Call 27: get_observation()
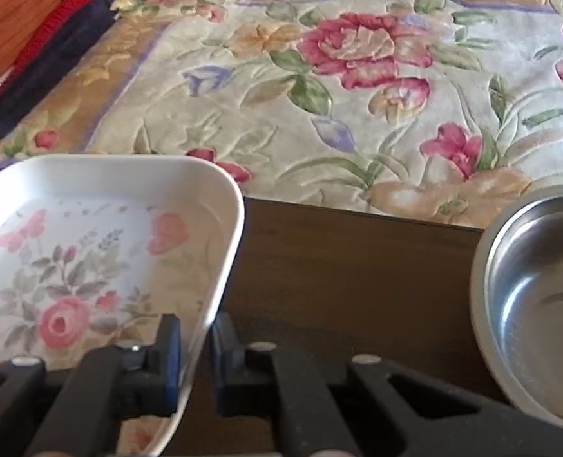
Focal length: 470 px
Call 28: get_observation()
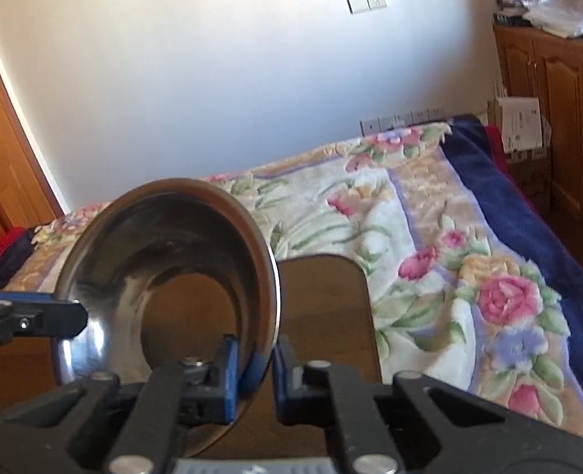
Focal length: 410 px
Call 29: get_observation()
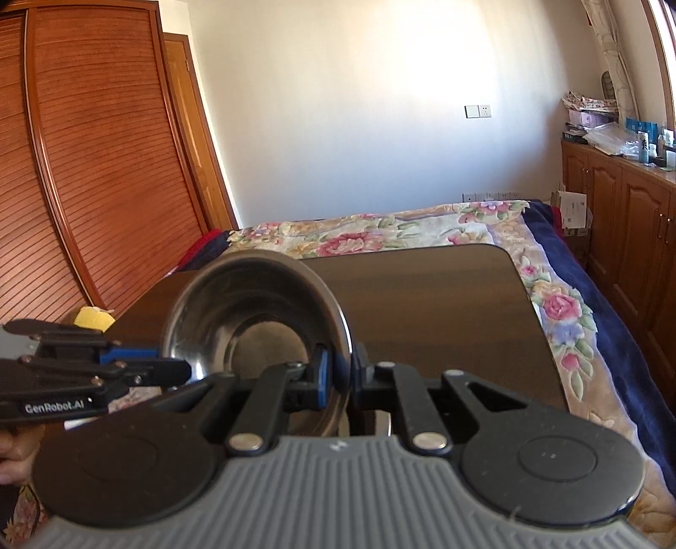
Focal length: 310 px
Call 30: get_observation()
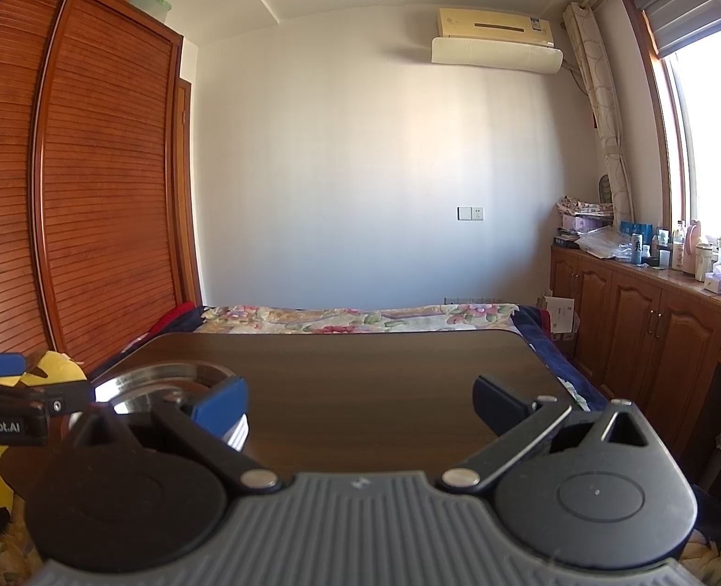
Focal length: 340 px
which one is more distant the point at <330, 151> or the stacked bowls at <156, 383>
The point at <330, 151>

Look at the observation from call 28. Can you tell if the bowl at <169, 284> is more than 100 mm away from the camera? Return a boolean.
True

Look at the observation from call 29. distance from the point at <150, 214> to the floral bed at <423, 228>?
1119 mm

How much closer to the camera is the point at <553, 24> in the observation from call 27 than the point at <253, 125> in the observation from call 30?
1271 mm

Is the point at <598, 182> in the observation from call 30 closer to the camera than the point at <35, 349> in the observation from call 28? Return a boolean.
False

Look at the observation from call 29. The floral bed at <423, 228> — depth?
1220 mm

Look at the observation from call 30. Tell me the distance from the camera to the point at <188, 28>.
1705 mm

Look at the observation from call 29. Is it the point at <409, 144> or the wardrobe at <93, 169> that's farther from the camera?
The point at <409, 144>

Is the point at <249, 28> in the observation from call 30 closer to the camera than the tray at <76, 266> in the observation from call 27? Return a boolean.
False

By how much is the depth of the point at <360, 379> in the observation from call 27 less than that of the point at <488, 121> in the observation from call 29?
1585 mm

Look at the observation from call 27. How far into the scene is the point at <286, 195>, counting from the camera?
661 mm

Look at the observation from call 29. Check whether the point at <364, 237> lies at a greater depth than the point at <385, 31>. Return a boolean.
False

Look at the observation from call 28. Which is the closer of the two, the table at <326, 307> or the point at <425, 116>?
The table at <326, 307>

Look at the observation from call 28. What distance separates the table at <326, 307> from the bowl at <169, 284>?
131 mm

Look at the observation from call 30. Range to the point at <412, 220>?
2157 mm

